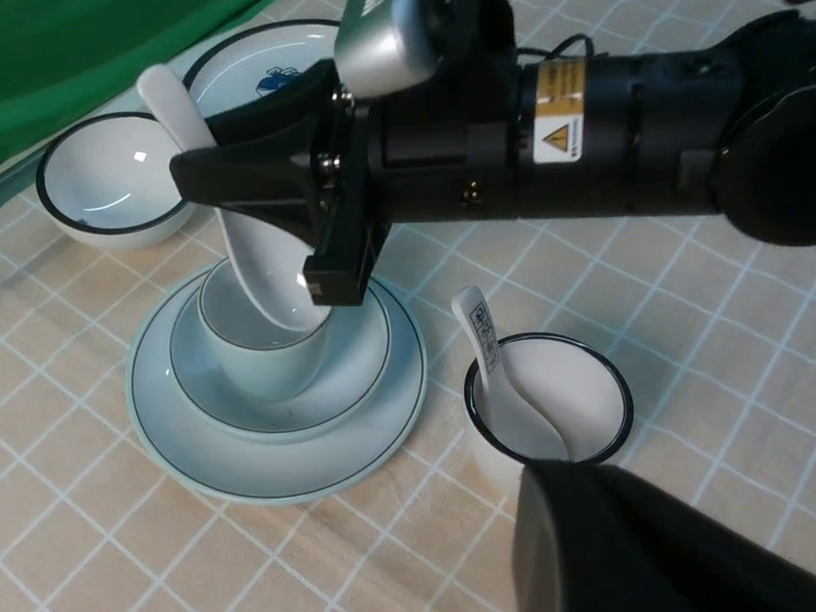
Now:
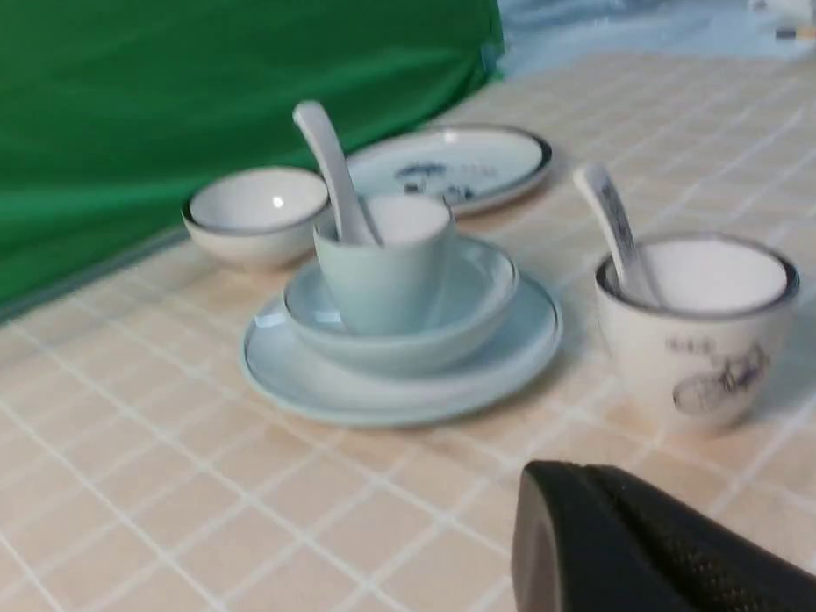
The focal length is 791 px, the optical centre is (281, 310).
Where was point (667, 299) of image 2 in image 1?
[522, 387]
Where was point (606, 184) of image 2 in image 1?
[478, 307]
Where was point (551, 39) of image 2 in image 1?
out of view
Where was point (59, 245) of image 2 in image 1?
out of view
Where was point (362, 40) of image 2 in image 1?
out of view
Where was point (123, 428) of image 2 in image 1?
[19, 484]
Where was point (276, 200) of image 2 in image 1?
[137, 154]
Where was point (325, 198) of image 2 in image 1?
hidden
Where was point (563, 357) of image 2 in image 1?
[427, 399]
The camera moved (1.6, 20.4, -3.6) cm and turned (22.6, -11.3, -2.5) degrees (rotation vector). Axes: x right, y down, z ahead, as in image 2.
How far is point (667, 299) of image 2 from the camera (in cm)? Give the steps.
In image 1: (522, 387)
Lens distortion: small
Without the rotation = (522, 387) rotated by (-22.6, 11.3, 2.5) degrees = (745, 778)
Parallax in y = 778 − 299 = 479 px
Pixels from centre = 778 − 310 = 468 px
Depth = (focal length × move down − pixels from centre × move ahead) / parallax = (791 × 20.4 − 468 × (-3.6)) / 479 = (16136.4 − (-1684.8)) / 479 = 17821.2 / 479 = 37.2 cm
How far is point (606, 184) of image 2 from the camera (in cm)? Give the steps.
In image 1: (478, 307)
Lens distortion: small
Without the rotation = (478, 307) rotated by (-22.6, 11.3, 2.5) degrees = (675, 664)
Parallax in y = 664 − 184 = 480 px
Pixels from centre = 664 − 310 = 354 px
Depth = (focal length × move down − pixels from centre × move ahead) / parallax = (791 × 20.4 − 354 × (-3.6)) / 480 = (16136.4 − (-1274.4)) / 480 = 17410.8 / 480 = 36.3 cm
